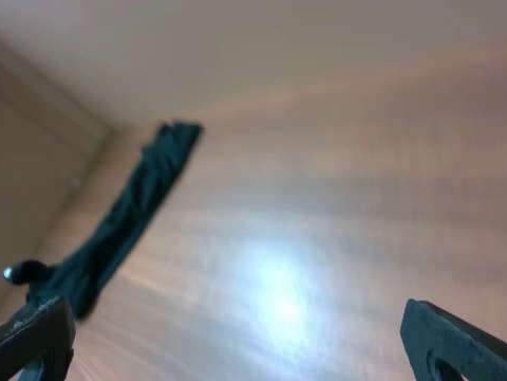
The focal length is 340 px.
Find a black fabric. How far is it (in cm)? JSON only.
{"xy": [74, 279], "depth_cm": 58.7}
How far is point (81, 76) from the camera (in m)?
0.816
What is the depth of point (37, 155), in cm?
90.1
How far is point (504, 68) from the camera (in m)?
0.358
